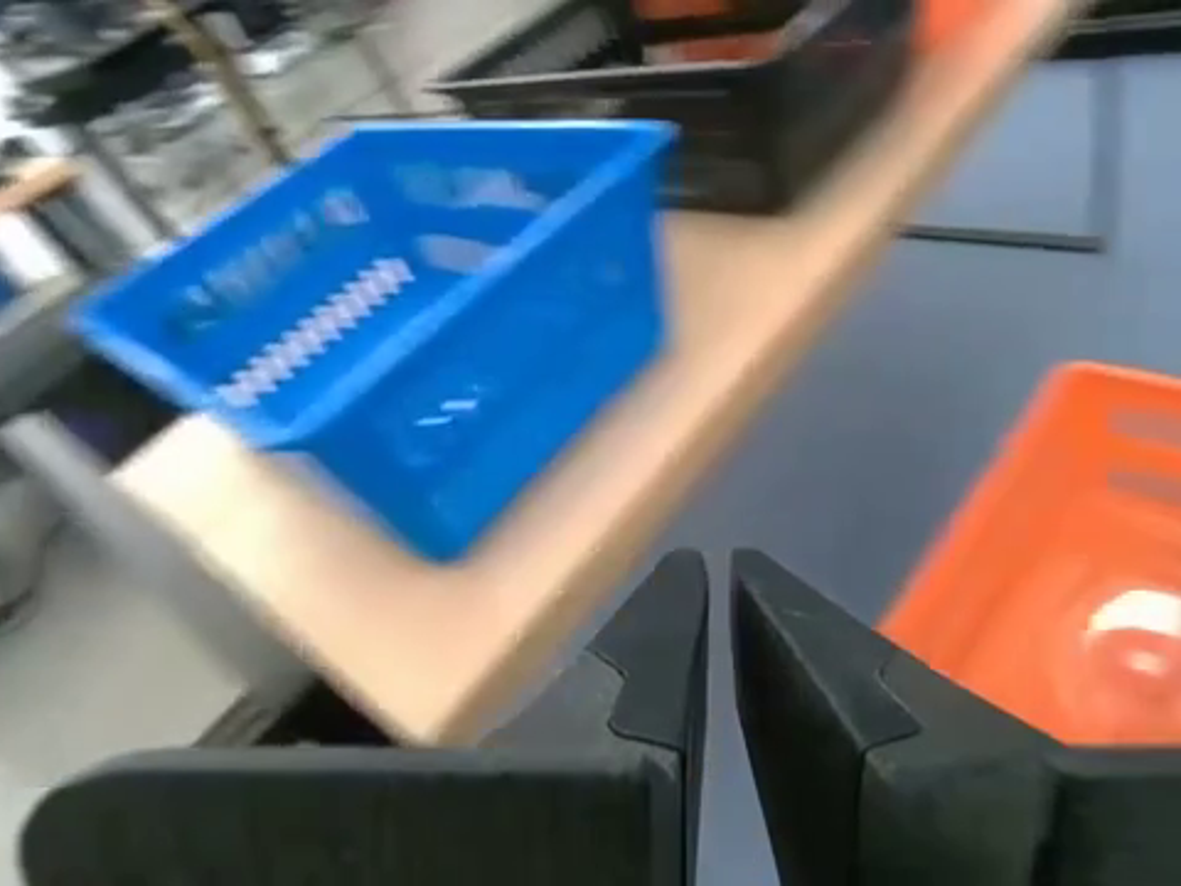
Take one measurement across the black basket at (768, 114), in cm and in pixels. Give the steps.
Real span ≈ 14.6 cm
Opposite edges: (463, 105), (882, 105)
Apparent span = 882 - 463 = 419 px
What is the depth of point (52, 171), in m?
2.01
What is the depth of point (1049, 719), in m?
0.26
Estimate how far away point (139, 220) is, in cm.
246.4
